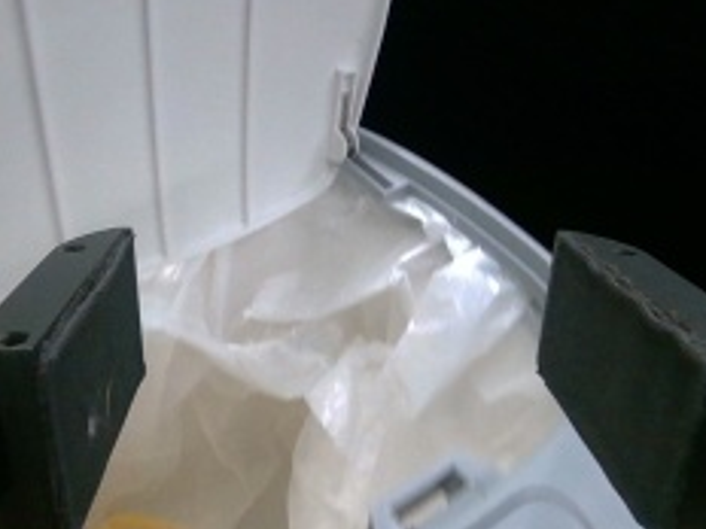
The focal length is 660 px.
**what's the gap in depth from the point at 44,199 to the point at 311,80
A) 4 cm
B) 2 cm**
A

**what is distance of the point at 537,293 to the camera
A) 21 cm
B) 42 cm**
A

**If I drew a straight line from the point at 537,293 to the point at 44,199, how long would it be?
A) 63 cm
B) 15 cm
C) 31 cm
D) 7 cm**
B

